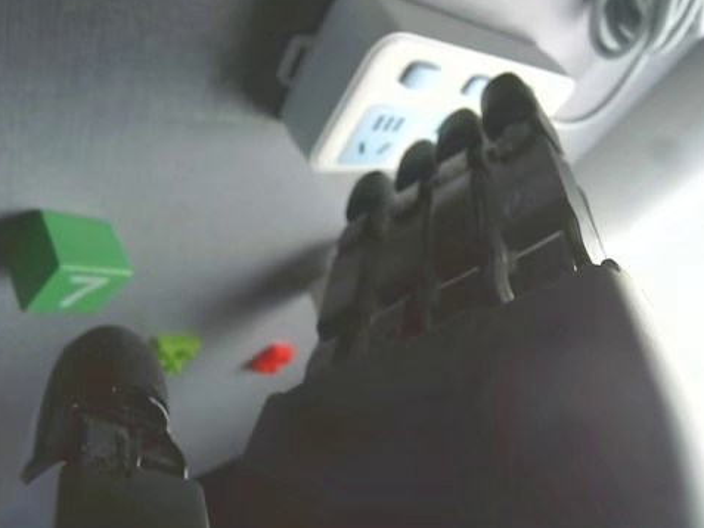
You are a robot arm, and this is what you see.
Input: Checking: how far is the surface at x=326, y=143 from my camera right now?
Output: 18.4 centimeters
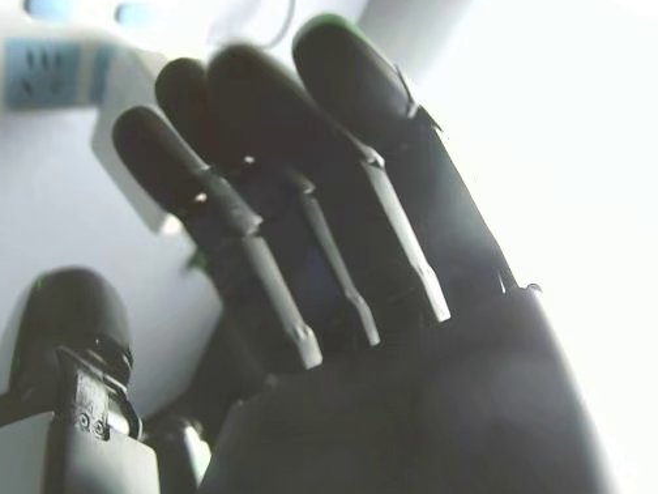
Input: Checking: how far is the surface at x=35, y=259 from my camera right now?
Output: 28.8 centimeters
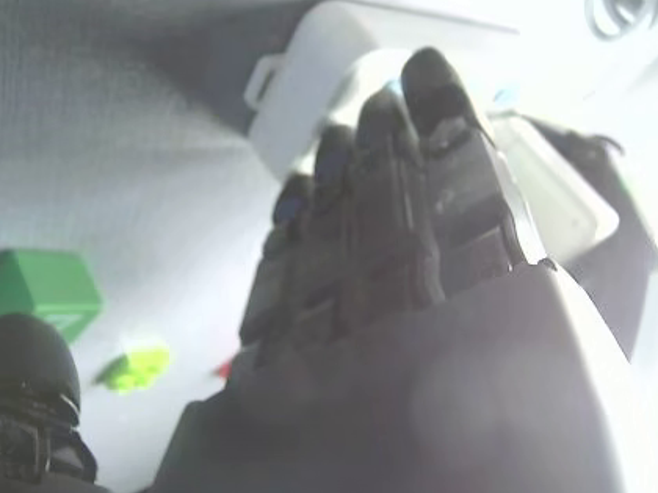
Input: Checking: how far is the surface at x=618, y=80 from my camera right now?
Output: 40.9 centimeters
